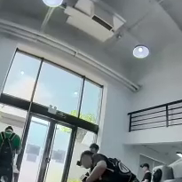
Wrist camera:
**Is the spot at pixel <160, 126> more than 1.8 metres from where the picture was taken?**
Yes

**Give me the range from the camera to the spot at pixel <119, 67>. Give it in metres. Answer in a sentence.**
The camera is 6.04 metres from the spot at pixel <119, 67>.

**farther from camera: the spot at pixel <6, 156> or the spot at pixel <151, 154>? Answer in a sentence.**
The spot at pixel <151, 154> sits farther back.

**Tell me how far it is between the spot at pixel <119, 67> and the spot at pixel <160, 126>. Give it in metres. Tell me briefly.**
2.74 metres

**Not the pixel distance, the real one: how far is the spot at pixel <141, 125> from the spot at pixel <139, 119> (metres)? Answer in a sentence.**
The distance is about 0.25 metres.

**Work out how far the spot at pixel <146, 44> is from the spot at pixel <151, 154>. Give it in metres. Tell me briefly.**
About 4.50 metres apart.

**In this image, is the spot at pixel <146, 44> over 3 metres away from the camera?**
Yes

**Less than 6 metres from the camera: is that where the spot at pixel <141, 125> is?**
Yes

